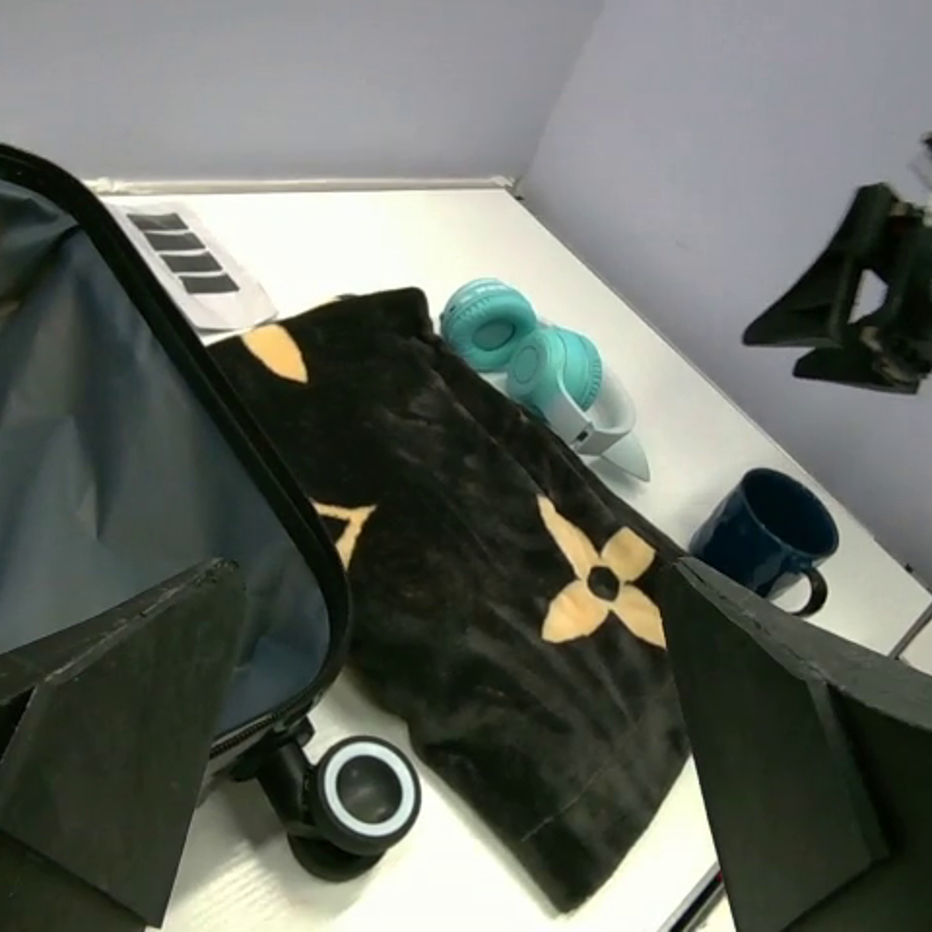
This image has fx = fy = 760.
- Would cropping away the right half of the photo leave the luggage in it?
= yes
- If the only one of the black wheel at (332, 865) and the luggage left unmoved is the one nearest the lens, is the black wheel left unmoved?
= no
- If the luggage slid a bit rightward in the camera's view, would the room between it and the gripper become smaller or larger?
= smaller
- When painting this scene from back to front, would the black wheel be painted before the luggage?
= yes
- Treating the image as a 2D array with row 0 at the bottom, is the black wheel in a higher-numbered row than the luggage?
= no
